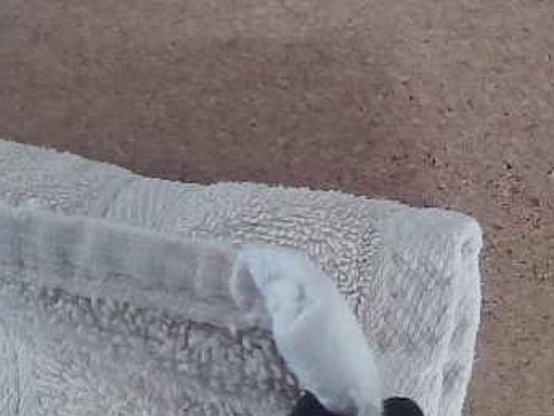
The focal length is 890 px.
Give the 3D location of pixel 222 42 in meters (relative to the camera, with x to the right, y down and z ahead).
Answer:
(-0.015, -0.043, 0.228)

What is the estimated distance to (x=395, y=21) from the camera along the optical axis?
215mm

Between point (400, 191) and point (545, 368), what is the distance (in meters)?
0.055

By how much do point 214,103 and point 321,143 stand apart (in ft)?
0.101

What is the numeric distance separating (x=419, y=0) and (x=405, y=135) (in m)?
0.035

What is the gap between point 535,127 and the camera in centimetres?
20.3

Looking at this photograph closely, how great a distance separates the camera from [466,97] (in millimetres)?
208

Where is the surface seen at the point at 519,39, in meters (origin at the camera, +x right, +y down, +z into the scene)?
(0.058, -0.041, 0.206)

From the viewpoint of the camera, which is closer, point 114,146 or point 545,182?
point 545,182

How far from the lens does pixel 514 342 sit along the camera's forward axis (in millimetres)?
200

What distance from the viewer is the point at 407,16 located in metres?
0.215

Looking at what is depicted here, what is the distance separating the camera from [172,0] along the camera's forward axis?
23.3cm

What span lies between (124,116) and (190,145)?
0.021m

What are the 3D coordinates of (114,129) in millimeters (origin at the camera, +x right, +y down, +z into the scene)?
(-44, -21, 234)

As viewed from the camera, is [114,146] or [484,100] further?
[114,146]

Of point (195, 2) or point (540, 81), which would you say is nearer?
point (540, 81)

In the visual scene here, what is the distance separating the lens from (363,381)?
0.311ft

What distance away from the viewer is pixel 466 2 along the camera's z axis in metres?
0.211

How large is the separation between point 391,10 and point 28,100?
4.18 inches

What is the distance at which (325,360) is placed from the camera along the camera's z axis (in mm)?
97
